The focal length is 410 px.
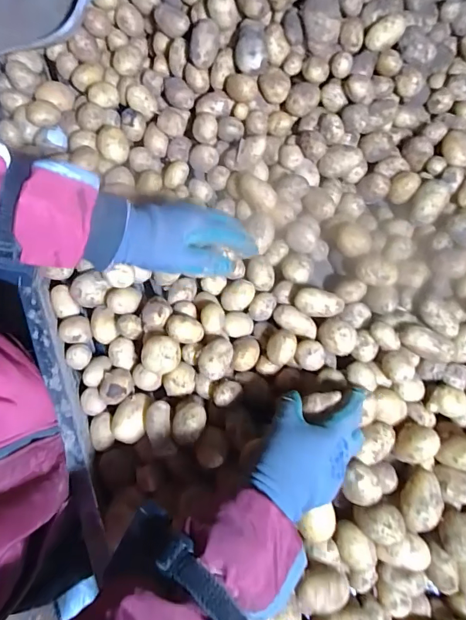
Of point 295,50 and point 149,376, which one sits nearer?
point 149,376

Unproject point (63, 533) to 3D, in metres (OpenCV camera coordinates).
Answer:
(-0.209, 0.276, 0.501)

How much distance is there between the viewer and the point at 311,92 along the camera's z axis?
1.940 feet

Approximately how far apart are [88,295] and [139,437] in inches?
7.75

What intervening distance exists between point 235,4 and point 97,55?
245 millimetres

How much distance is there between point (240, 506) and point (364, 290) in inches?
13.54

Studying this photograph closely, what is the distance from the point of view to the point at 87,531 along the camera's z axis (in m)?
0.452

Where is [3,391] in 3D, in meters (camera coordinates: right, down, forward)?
(-0.171, 0.061, 0.303)

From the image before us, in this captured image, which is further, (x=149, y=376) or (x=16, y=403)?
(x=149, y=376)

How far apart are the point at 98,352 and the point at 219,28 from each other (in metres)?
0.497

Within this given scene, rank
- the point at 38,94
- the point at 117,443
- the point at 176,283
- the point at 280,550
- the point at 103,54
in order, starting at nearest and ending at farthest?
the point at 280,550 → the point at 117,443 → the point at 176,283 → the point at 38,94 → the point at 103,54

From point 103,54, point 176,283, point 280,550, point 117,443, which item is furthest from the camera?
point 103,54

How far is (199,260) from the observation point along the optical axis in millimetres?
431

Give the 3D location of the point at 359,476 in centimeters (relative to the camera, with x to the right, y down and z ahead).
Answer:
(13.7, 18.1, 43.9)

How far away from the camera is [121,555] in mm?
339

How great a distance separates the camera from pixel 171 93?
2.052ft

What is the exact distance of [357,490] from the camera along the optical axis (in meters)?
0.439

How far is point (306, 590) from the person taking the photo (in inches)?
15.71

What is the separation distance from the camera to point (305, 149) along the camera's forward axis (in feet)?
1.946

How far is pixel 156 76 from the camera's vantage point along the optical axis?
642 millimetres

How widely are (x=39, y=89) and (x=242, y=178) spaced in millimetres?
352

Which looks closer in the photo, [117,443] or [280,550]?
[280,550]

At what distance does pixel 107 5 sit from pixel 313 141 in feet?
1.325
